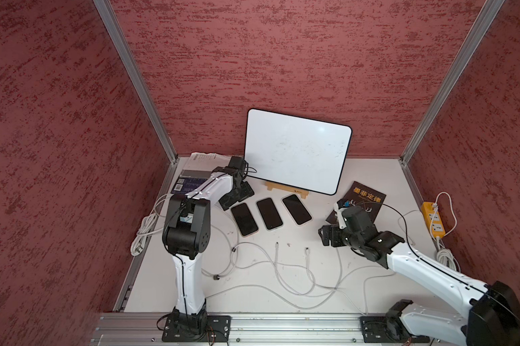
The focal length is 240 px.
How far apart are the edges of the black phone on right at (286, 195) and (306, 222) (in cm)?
15.0
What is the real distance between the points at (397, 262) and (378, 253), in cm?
4.7
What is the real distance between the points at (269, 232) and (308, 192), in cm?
23.9
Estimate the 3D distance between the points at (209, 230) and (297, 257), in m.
0.434
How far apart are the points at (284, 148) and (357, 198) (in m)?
0.381
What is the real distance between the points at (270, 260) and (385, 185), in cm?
63.6
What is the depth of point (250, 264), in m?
0.885
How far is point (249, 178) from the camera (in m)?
1.083
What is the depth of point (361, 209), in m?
0.656
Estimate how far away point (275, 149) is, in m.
1.000
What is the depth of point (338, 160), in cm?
96.1
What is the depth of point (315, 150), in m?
0.968
